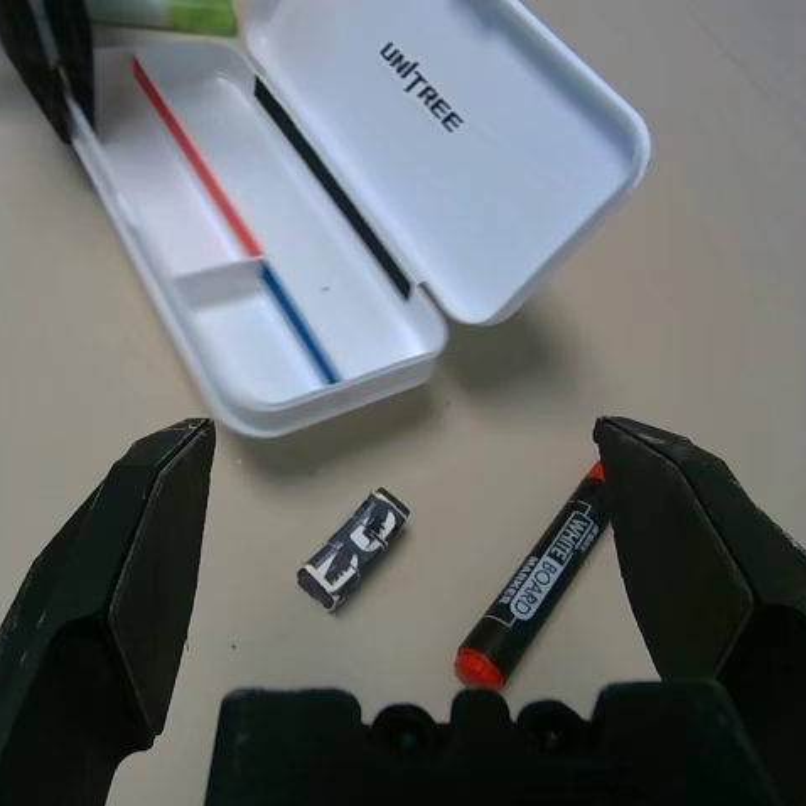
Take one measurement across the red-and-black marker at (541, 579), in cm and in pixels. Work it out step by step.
Physical size ≈ 1.6 cm
Edges: (521, 566), (562, 593)
Apparent size = √((562 − 521)² + (593 − 566)²) = 49 px
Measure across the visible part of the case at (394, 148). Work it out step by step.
Physical size ≈ 16.7 cm
Edges: (142, 276), (576, 57)
Apparent size = √((576 − 142)² + (276 − 57)²) = 486 px
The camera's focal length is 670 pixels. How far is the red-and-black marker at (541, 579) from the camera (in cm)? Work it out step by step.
Depth = focal length × physical size / apparent size = 670 × 1.6 / 49 = 21.9 cm
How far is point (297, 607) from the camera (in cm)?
21.9
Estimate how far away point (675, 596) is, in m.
0.092
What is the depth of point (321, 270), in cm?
27.5
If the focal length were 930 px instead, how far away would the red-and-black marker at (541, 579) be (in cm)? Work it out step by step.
Depth = focal length × physical size / apparent size = 930 × 1.6 / 49 = 30.4 cm
